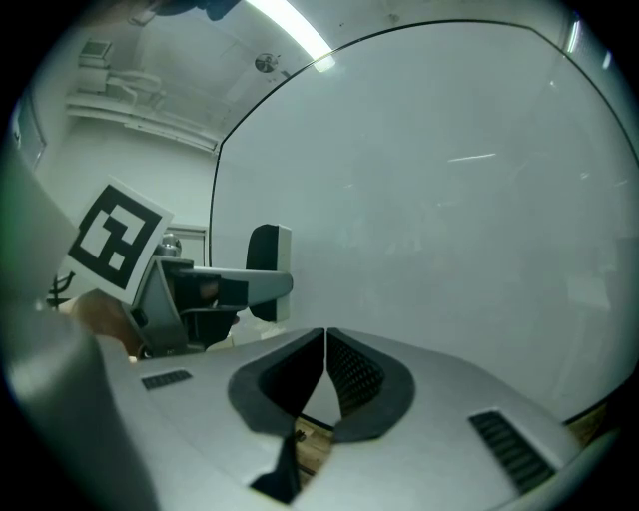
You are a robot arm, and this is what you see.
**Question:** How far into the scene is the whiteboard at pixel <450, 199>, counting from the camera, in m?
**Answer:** 0.125

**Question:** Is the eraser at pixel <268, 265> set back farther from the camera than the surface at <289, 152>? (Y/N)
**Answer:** N

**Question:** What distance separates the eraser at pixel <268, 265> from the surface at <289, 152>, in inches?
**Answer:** 8.8

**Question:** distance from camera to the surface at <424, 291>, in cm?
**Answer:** 13.7

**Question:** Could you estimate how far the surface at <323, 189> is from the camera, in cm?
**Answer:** 20.7

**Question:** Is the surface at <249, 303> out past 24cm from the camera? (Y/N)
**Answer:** N

